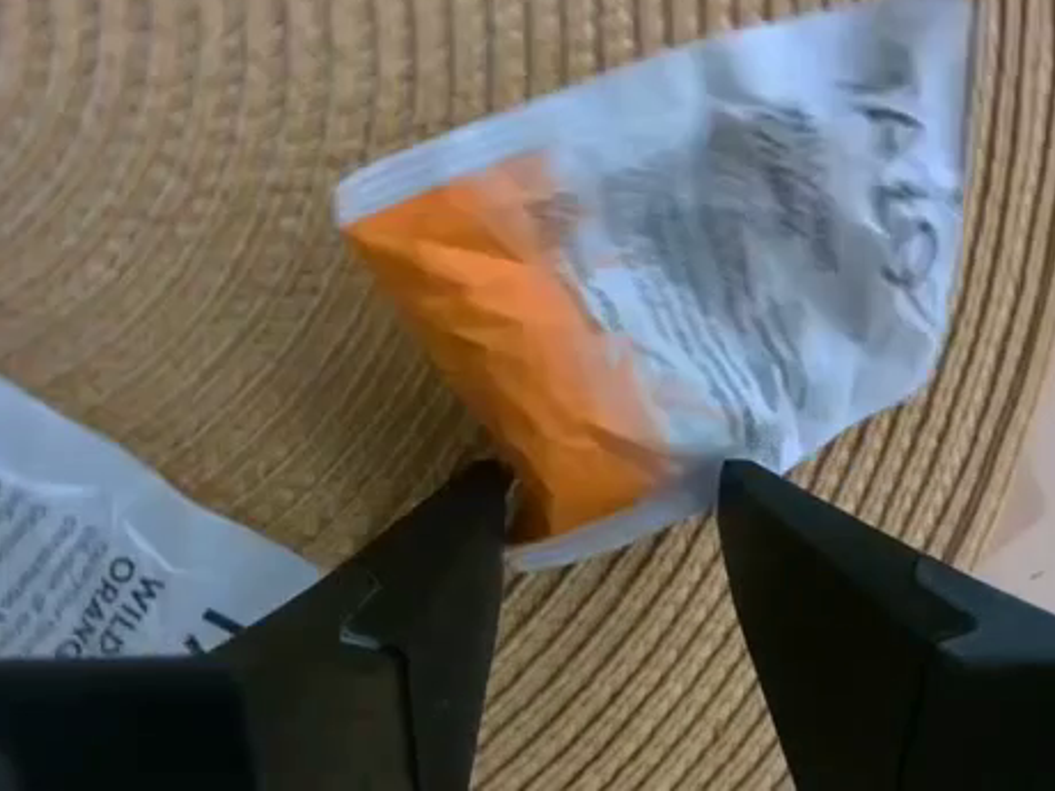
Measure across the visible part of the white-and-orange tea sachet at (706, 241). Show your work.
Actual size ≈ 6.3 cm
Endpoints: (635, 65), (796, 465)
Size in the image = √((796 - 635)² + (465 - 65)²) = 431 px
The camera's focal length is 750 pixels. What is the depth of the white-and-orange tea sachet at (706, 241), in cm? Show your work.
Depth = focal length · actual size / size in the image = 750 · 6.3 / 431 = 11.0 cm
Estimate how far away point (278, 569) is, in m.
0.101
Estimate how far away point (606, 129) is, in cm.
9.9
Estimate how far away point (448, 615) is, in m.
0.070
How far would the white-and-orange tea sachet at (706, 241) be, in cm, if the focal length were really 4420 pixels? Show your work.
Depth = focal length · actual size / size in the image = 4420 · 6.3 / 431 = 64.6 cm
